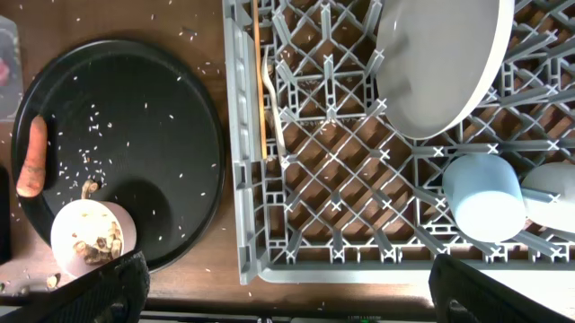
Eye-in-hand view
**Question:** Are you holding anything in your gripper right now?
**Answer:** No, my gripper isn't holding anything.

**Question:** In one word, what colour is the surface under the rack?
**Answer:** Brown

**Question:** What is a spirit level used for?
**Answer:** A spirit level is used to check whether a surface is perfectly horizontal or vertical.

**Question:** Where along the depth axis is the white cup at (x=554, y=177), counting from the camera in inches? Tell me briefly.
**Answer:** Approximately 12.4 inches.

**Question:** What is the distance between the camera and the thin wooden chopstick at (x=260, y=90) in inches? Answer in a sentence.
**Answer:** It's 15.5 inches away.

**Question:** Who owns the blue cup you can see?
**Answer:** I can't tell who owns the cup just by looking at it.

